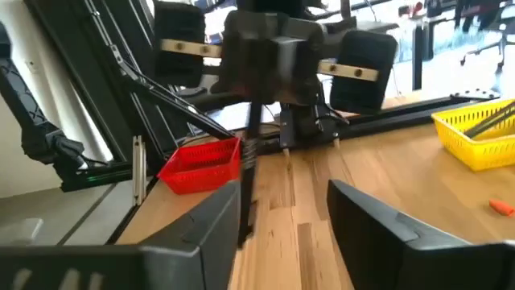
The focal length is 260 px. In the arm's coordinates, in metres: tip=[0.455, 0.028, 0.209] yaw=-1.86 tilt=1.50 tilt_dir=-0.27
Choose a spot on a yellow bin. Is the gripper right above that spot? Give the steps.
Yellow bin: pixel (485, 152)
Spot straight below the gripper: below the picture
Offset right in the picture ≈ 0.270 m
Offset up in the picture ≈ 0.235 m
Picture right, in the arm's axes = (cos(yaw), sin(yaw)) = (cos(-1.86), sin(-1.86)) = (-0.285, -0.958)
Picture up, in the arm's axes = (-sin(yaw), cos(yaw)) = (0.958, -0.285)
Move = offset right * picture right + offset up * picture up = 0.270 * (-0.285, -0.958) + 0.235 * (0.958, -0.285) = (0.148, -0.326) m
Goal = tip + move = (0.455, 0.028) + (0.148, -0.326) = (0.603, -0.298) m
Distance to move = sqrt(0.148^2 + (-0.326)^2) = 0.358 m
Lined up (within 0.02 m)? 0.358 >= 0.02, so no
